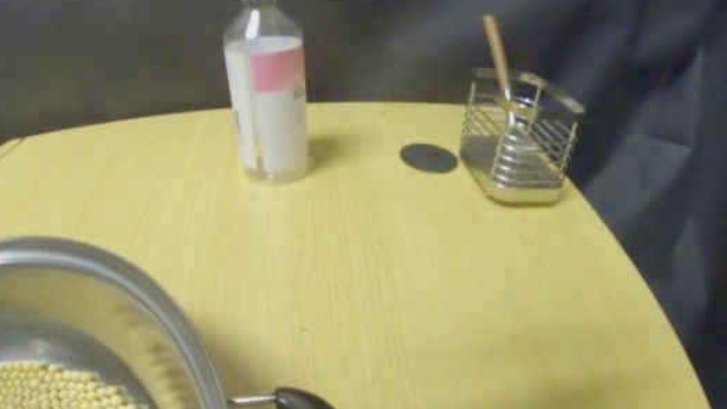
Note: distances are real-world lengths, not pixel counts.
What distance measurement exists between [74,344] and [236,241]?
0.457 ft

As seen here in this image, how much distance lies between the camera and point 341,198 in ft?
1.146

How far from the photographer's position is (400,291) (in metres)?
0.268

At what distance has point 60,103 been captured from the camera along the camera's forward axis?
0.449m

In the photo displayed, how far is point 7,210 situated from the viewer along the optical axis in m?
0.331

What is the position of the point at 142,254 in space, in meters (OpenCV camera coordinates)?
(-0.156, 0.036, 0.285)

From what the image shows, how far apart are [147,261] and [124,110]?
11.82 inches

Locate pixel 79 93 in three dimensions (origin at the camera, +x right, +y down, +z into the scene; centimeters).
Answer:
(-33.0, -17.3, 44.8)

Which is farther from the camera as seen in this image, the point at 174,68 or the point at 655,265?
the point at 655,265

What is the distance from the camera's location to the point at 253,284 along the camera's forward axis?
10.52 inches

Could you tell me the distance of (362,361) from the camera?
0.224 metres

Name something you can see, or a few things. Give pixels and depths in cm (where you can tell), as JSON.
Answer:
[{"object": "wire holder", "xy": [518, 133]}, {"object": "bottle", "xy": [267, 78], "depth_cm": 31.0}]

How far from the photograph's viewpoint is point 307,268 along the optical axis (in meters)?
0.282

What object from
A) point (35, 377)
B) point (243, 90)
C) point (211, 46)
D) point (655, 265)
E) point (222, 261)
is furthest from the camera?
point (655, 265)

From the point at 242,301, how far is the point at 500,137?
0.786ft

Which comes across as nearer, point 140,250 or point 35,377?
point 35,377

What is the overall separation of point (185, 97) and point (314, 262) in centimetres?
32.3

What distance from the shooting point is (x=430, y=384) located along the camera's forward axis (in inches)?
8.38
